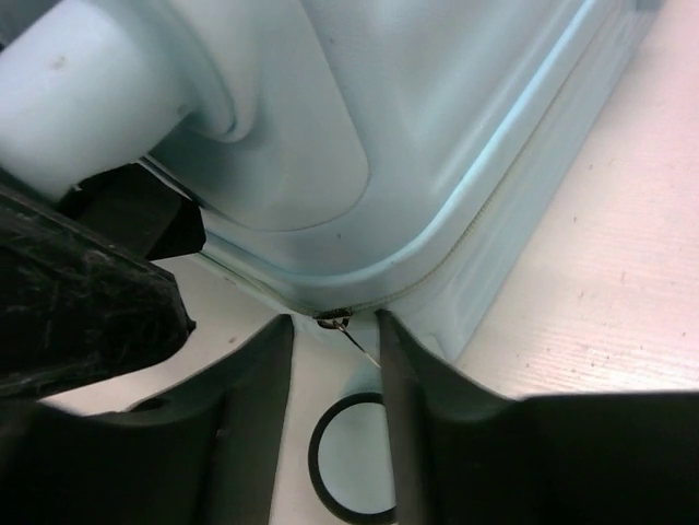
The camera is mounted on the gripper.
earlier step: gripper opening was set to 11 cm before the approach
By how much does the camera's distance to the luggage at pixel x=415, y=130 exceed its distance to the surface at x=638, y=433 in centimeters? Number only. 7.8
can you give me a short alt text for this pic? dark gripper fingers reach toward a small metal zipper pull on a pale blue case.
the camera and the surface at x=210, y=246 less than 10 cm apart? no
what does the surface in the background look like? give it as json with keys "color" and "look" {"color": "pale pinkish white", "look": "speckled"}
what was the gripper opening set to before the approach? 11 cm
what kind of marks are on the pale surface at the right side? small dark specks
